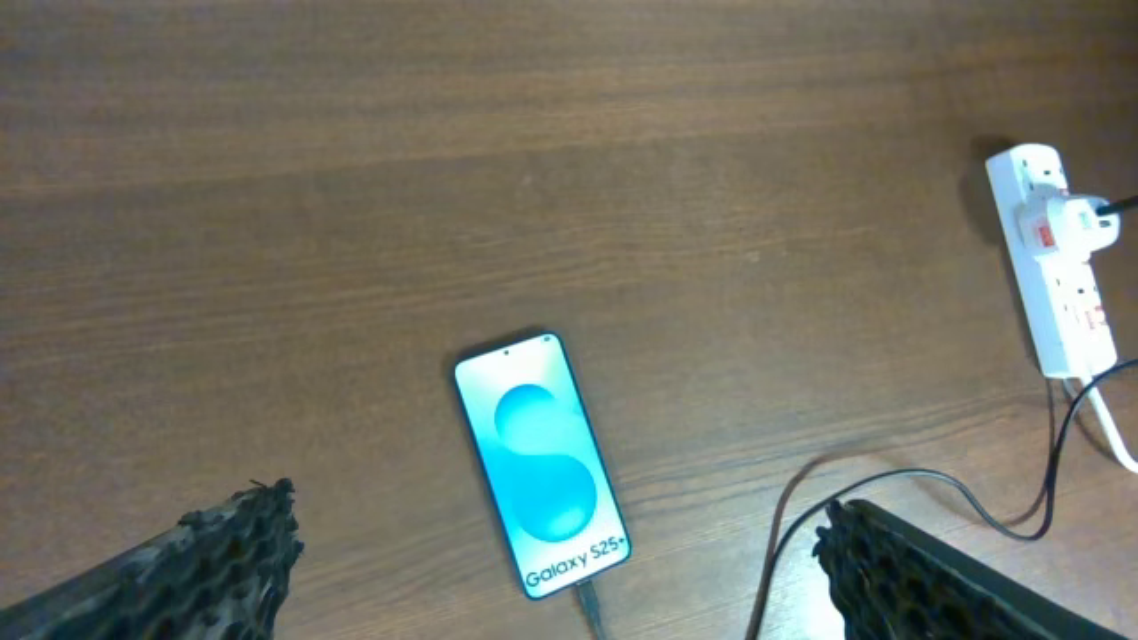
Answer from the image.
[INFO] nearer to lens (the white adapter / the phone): The phone.
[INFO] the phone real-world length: 15.7 cm.
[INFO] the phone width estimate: 7.3 cm.
